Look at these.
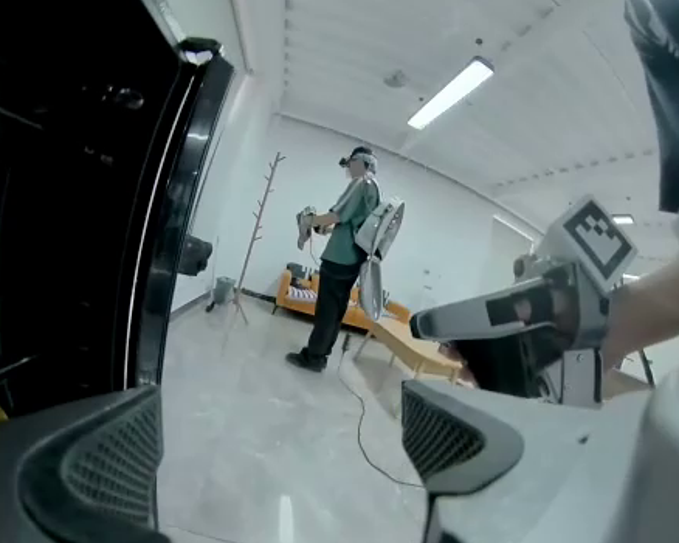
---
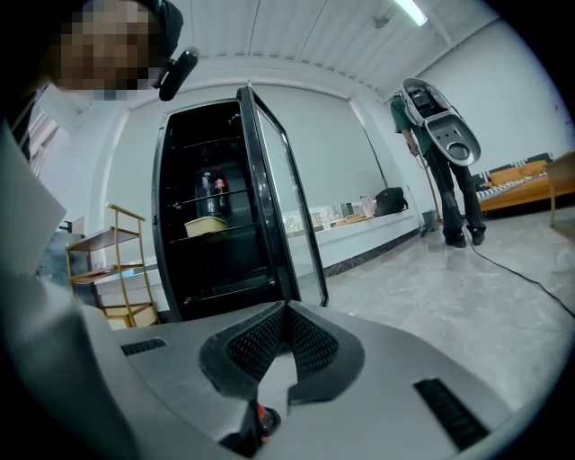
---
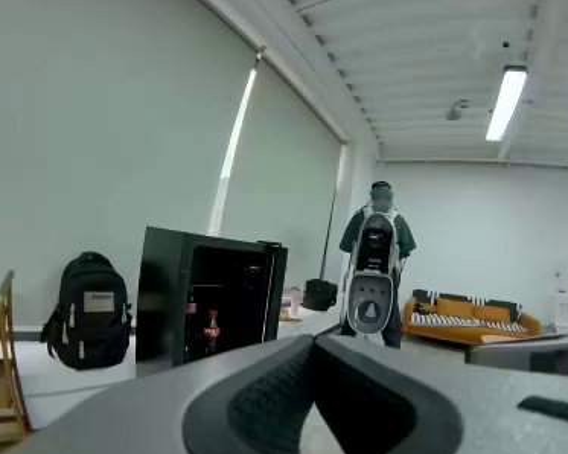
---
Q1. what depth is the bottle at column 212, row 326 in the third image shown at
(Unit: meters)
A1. 0.85 meters

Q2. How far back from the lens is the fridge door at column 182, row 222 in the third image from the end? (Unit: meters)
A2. 0.26 meters

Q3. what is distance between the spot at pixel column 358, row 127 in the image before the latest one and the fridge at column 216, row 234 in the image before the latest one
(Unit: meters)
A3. 2.57 meters

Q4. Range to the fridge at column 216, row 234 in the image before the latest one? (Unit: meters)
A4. 0.41 meters

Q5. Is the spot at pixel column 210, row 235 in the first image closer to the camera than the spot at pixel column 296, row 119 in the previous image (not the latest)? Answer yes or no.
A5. no

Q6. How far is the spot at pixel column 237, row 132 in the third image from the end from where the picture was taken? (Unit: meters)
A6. 2.02 meters

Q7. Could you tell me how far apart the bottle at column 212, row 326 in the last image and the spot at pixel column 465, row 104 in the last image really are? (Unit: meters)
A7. 3.15 meters

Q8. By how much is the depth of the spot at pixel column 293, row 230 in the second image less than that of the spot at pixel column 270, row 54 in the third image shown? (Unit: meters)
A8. 1.10 meters

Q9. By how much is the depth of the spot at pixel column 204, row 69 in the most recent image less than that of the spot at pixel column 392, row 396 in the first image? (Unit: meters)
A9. 0.39 meters

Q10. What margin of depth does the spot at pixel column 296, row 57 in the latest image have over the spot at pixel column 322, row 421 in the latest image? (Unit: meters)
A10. 0.60 meters

